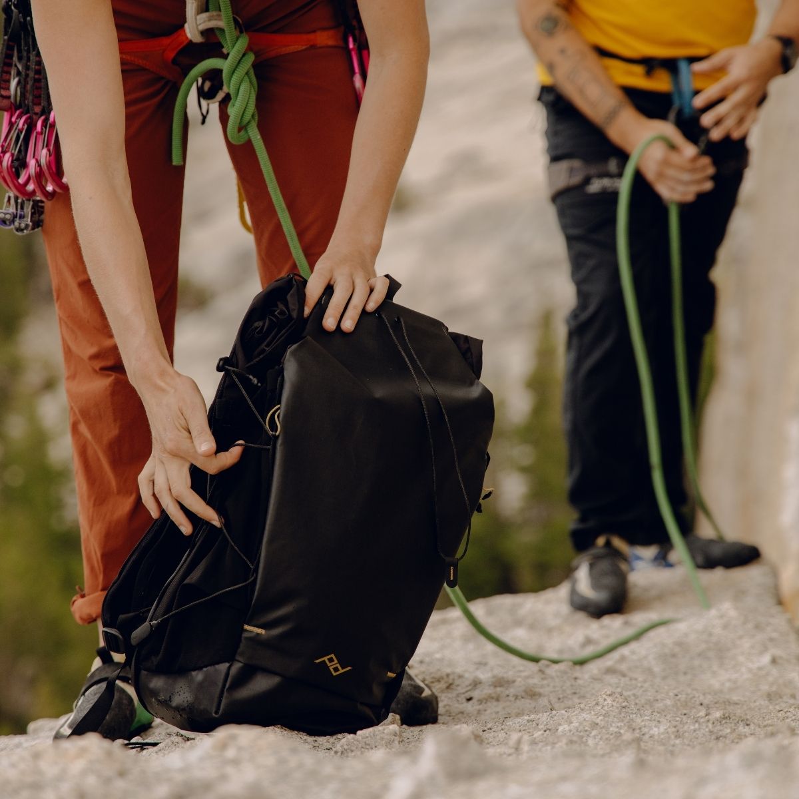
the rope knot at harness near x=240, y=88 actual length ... 0.14 m
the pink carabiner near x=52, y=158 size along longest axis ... 0.10 m
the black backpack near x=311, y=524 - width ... 0.31 m
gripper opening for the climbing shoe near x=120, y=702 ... 0.10 m
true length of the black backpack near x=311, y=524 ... 0.52 m
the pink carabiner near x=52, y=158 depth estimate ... 1.90 m
